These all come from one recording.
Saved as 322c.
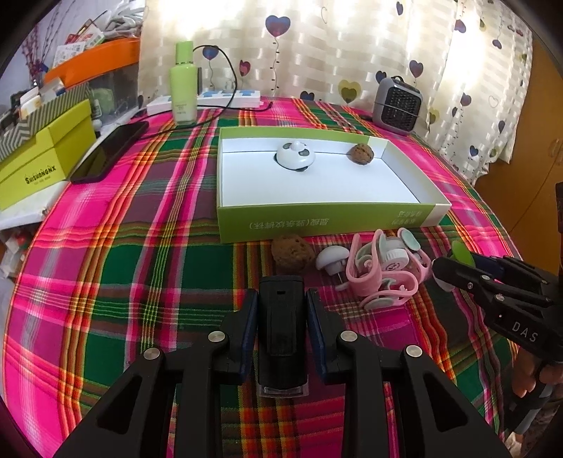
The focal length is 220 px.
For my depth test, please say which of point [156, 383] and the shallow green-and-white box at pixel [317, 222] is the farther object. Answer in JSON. {"value": "shallow green-and-white box at pixel [317, 222]"}
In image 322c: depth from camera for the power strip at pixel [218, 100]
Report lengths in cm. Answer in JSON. {"value_cm": 36.4}
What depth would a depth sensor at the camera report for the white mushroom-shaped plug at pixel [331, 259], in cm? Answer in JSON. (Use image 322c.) {"value_cm": 14.0}
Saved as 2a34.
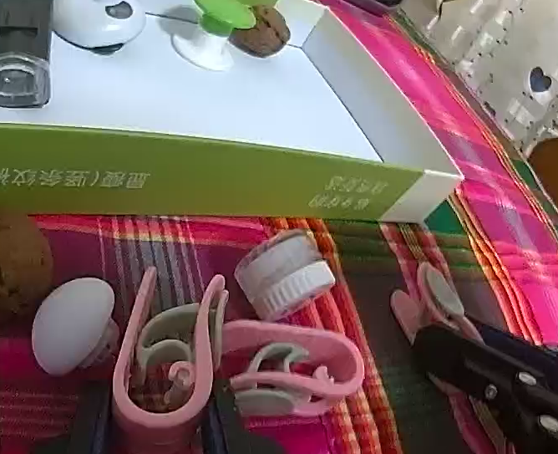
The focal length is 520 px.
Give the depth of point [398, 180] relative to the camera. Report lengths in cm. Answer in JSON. {"value_cm": 21.2}
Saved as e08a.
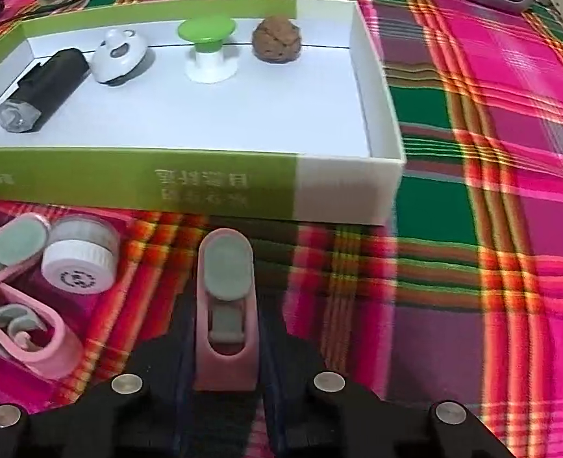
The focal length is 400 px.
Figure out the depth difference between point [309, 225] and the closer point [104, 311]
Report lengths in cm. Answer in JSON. {"value_cm": 2.5}
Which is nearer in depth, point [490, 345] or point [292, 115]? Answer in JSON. {"value": "point [490, 345]"}
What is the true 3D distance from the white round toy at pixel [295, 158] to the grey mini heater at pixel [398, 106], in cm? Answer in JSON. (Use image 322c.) {"value_cm": 35.9}
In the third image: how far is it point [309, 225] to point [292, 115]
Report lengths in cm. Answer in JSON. {"value_cm": 6.9}
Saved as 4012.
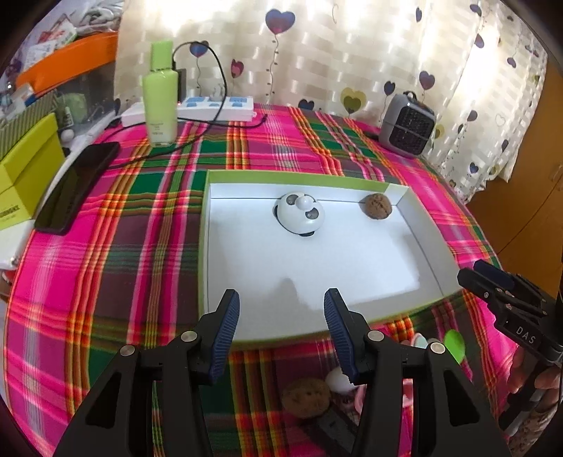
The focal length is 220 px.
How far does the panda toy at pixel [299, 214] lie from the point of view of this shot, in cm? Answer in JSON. {"value_cm": 19.0}
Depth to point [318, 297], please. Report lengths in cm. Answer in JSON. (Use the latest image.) {"value_cm": 16.5}
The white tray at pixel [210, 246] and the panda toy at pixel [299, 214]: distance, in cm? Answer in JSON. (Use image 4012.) {"value_cm": 8.0}
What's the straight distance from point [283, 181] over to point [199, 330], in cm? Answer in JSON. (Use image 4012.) {"value_cm": 16.0}
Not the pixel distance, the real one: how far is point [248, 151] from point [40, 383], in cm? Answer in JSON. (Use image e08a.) {"value_cm": 10.9}
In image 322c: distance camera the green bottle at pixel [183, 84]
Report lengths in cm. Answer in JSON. {"value_cm": 25.5}
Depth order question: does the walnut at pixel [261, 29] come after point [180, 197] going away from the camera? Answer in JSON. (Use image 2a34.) {"value": true}
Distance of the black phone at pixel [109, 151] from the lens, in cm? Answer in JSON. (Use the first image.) {"value_cm": 22.4}
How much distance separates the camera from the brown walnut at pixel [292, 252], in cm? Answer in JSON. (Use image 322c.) {"value_cm": 13.8}
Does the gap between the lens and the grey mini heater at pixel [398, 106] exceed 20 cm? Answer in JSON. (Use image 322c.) {"value": true}
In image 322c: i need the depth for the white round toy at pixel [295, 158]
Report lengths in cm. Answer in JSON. {"value_cm": 22.8}
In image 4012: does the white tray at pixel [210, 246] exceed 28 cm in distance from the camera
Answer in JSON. {"value": false}
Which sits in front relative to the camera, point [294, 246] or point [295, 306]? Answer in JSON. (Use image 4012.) {"value": "point [295, 306]"}
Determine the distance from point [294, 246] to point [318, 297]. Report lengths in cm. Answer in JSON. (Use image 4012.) {"value_cm": 5.0}
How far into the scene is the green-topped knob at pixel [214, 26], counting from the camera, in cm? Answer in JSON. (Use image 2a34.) {"value_cm": 23.7}
